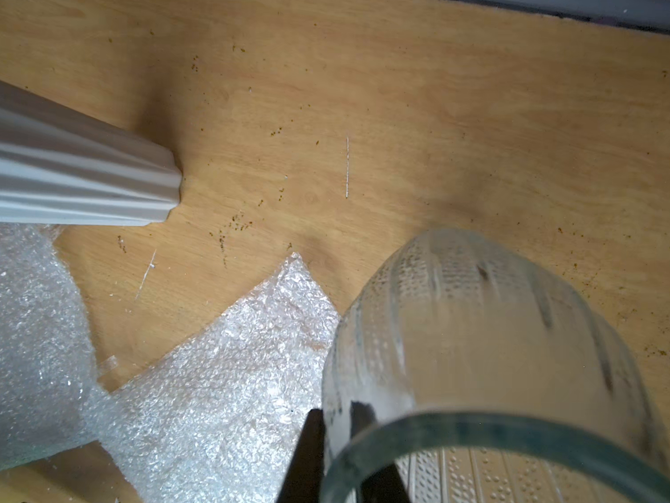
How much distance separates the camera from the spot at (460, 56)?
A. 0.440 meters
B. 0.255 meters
B

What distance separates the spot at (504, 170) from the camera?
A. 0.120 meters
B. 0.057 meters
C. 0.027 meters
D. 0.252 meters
D

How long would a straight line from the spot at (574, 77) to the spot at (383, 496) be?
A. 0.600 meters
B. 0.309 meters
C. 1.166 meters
B

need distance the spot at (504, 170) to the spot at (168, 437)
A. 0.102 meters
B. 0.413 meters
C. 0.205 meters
B

